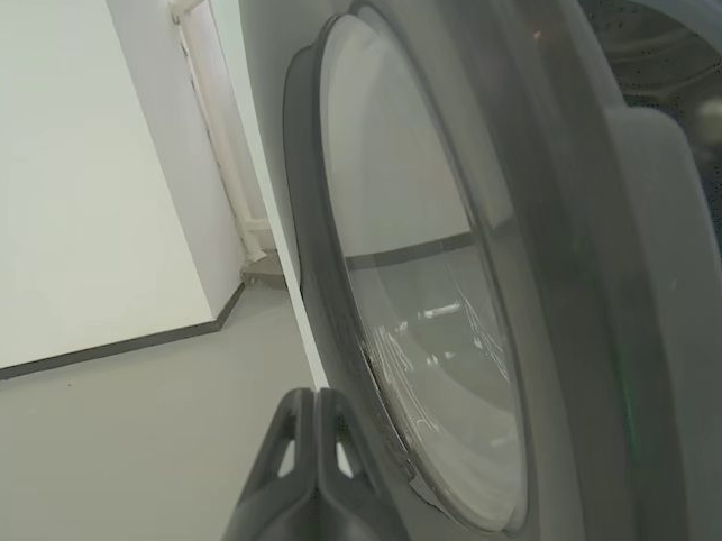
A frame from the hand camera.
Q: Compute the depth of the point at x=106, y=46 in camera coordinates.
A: ~137 centimeters
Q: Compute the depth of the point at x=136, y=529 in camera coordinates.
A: ~90 centimeters
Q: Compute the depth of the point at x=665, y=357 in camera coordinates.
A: ~11 centimeters
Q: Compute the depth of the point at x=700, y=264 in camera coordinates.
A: ~12 centimeters
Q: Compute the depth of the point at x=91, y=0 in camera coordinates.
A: ~135 centimeters
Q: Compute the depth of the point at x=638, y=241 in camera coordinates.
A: ~11 centimeters
